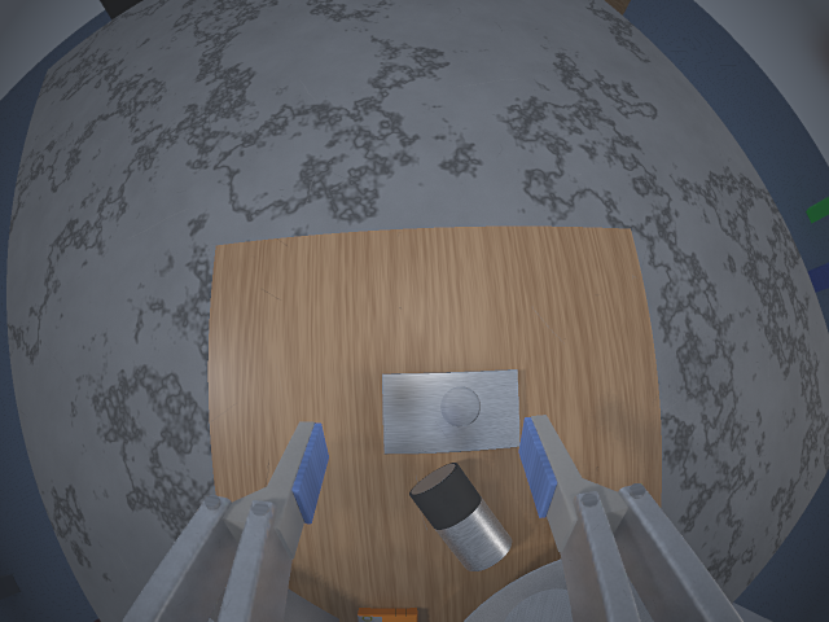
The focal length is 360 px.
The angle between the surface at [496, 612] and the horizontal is 39 degrees.
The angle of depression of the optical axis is 77 degrees.
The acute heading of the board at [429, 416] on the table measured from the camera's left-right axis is 1 degree.
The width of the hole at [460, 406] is 1 inch.
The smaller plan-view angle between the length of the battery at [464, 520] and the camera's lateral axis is 56 degrees.
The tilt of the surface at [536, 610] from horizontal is 0 degrees.
